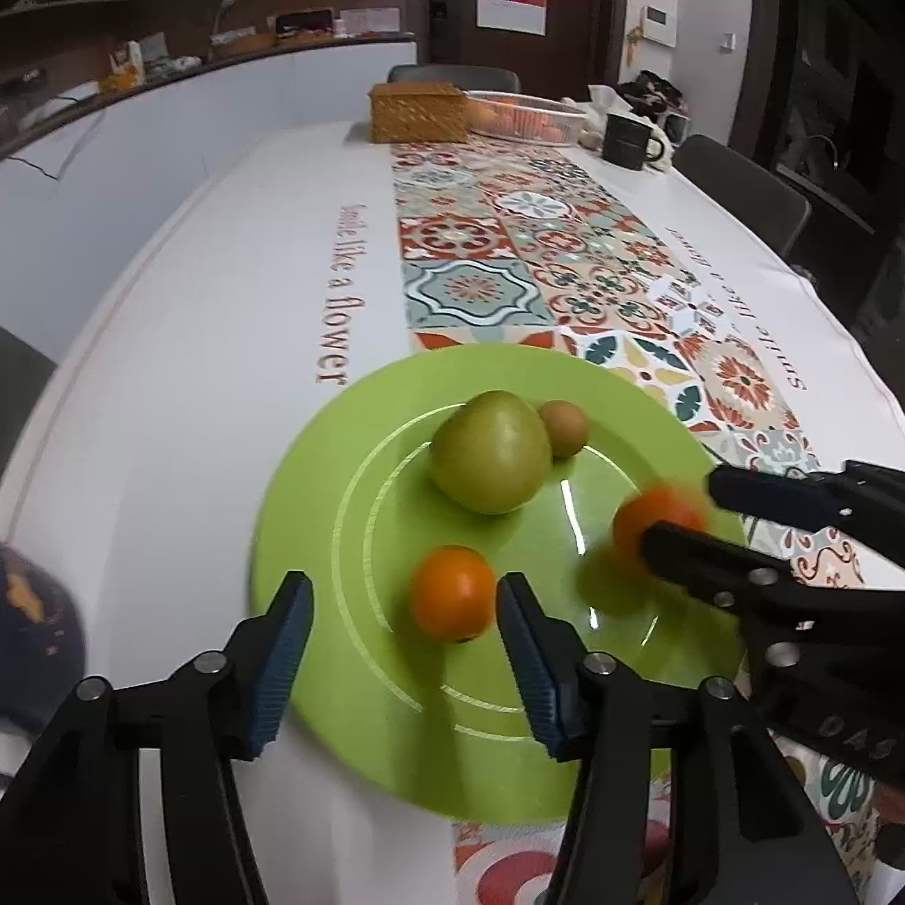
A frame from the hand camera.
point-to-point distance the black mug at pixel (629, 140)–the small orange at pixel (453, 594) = 80.6 cm
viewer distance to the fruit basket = 52.3 cm
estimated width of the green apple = 5.1 cm
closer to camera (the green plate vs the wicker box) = The green plate
